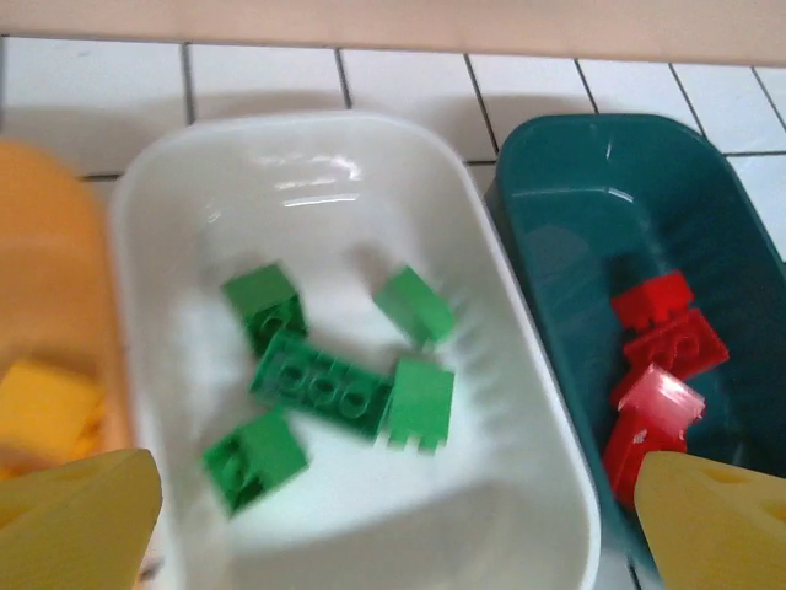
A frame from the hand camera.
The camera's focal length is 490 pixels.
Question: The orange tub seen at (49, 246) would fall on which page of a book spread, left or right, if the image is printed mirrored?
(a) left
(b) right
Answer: (b)

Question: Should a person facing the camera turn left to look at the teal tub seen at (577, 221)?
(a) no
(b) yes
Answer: (b)

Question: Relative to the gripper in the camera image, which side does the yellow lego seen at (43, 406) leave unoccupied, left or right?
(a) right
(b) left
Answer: (a)

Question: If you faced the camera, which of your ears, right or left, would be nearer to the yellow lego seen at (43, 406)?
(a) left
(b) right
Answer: (b)

